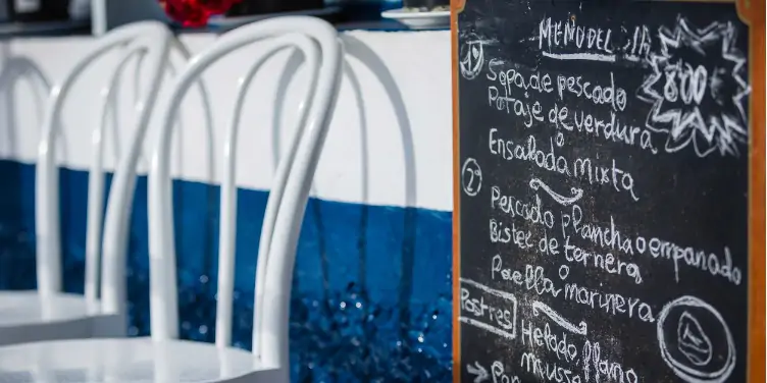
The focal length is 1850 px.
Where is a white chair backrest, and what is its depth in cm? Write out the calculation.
Location: (280, 194)
Opposite edges: (216, 340), (293, 16)
Size in the image = sqrt((293 - 216)^2 + (340 - 16)^2) = 333 px
Actual size ≈ 44.0 cm
Depth = focal length * actual size / size in the image = 1850 * 44.0 / 333 = 244.4 cm
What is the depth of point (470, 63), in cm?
237.9
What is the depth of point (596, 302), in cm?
222.2
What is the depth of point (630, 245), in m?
2.158
